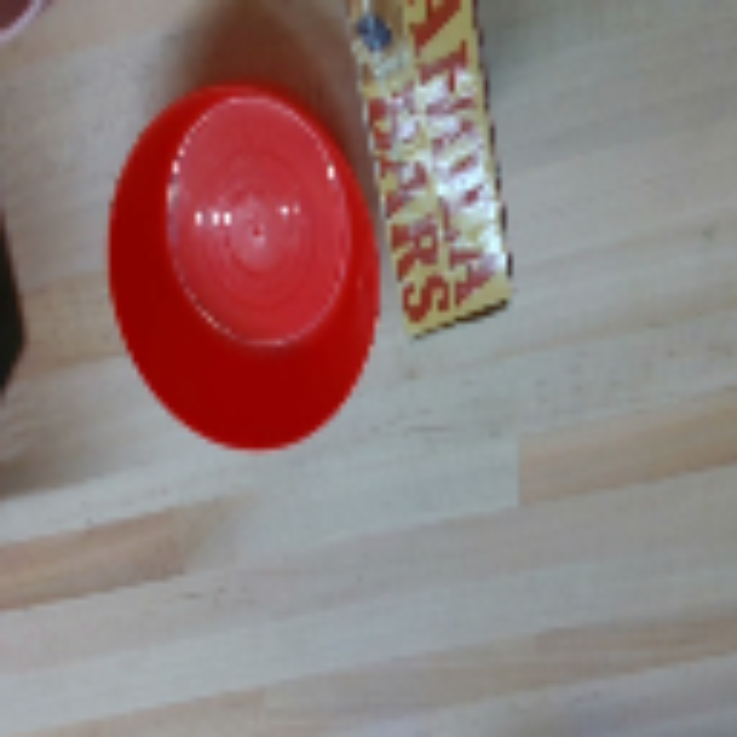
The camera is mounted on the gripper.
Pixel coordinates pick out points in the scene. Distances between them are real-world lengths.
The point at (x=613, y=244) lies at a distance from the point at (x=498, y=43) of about 8.8 centimeters.
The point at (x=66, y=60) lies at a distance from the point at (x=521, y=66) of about 19.4 centimeters.
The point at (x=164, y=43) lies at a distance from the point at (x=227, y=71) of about 2.7 centimeters.
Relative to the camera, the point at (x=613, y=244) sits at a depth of 32.8 centimeters.
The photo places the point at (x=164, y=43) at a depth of 30.4 centimeters.
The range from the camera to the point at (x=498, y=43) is 29.8 centimeters.
